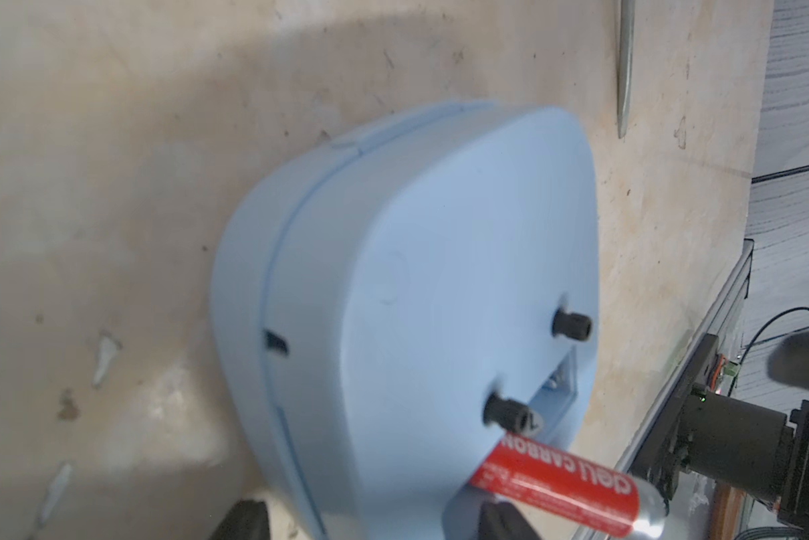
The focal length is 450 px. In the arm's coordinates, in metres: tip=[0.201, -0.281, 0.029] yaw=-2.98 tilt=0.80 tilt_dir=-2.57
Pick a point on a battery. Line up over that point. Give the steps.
Battery: pixel (528, 471)
Spot straight below the gripper: (356, 511)
Error right in the image ≈ 0.020 m
Error up in the image ≈ 0.013 m
Image right, in the arm's axes = (cos(yaw), sin(yaw)) = (cos(-2.98), sin(-2.98)) = (-0.987, -0.161)
Image up, in the arm's axes = (-sin(yaw), cos(yaw)) = (0.161, -0.987)
Move = error right * image right + error up * image up = 0.020 * (-0.987, -0.161) + 0.013 * (0.161, -0.987) = (-0.018, -0.016) m
New position = tip + move = (0.201, -0.281) + (-0.018, -0.016) = (0.183, -0.297) m
Length of the move = sqrt((-0.018)^2 + (-0.016)^2) = 0.024 m
Already lined up (within 0.02 m)? 0.024 >= 0.02, so no
